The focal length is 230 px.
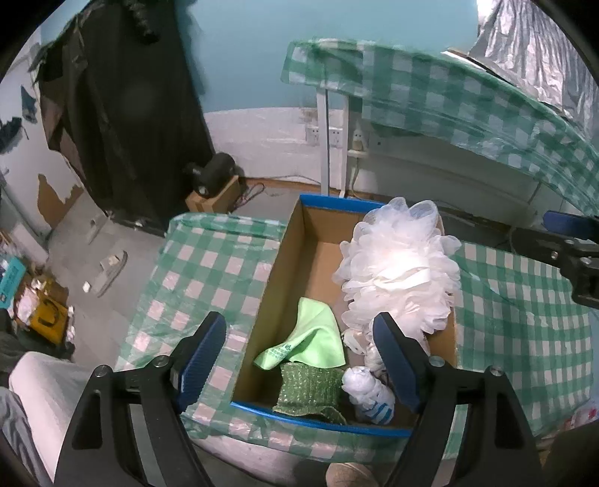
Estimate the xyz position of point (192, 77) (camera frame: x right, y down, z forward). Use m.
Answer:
(-0.475, -0.784, 0.727)

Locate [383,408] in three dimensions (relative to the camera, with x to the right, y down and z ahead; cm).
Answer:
(10.0, 18.4, 21.0)

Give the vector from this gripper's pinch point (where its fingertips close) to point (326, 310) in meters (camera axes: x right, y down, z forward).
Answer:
(0.038, 0.043, 0.166)

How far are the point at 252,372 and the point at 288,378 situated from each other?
0.149ft

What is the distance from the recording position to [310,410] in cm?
19.8

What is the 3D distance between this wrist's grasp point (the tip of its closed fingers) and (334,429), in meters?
0.14

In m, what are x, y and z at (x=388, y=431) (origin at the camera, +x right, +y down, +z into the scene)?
(0.089, 0.177, 0.162)

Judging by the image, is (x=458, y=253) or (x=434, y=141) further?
(x=434, y=141)

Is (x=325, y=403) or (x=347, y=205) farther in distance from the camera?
(x=347, y=205)

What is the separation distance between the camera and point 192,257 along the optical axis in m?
0.45

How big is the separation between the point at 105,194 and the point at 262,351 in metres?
1.09

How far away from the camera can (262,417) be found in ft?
0.85

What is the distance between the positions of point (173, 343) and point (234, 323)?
121mm

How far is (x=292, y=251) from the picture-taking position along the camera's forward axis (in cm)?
35.3

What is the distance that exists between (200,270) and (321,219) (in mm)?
256

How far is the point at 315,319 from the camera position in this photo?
0.930ft

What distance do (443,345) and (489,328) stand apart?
18.9 centimetres

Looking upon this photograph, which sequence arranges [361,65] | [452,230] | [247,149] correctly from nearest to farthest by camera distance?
[361,65] → [452,230] → [247,149]

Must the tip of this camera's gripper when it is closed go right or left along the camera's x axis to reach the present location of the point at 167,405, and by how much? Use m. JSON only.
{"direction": "left", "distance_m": 0.039}

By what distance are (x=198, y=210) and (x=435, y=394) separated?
1106 mm

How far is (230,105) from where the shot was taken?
837mm

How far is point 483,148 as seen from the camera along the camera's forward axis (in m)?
0.32

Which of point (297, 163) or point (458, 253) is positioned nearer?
point (458, 253)

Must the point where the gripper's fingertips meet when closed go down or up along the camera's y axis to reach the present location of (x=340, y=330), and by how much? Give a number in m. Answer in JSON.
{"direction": "down", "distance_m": 0.065}

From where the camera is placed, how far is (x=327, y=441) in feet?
0.76

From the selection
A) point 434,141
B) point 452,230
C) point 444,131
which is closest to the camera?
point 444,131

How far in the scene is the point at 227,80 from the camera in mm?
731
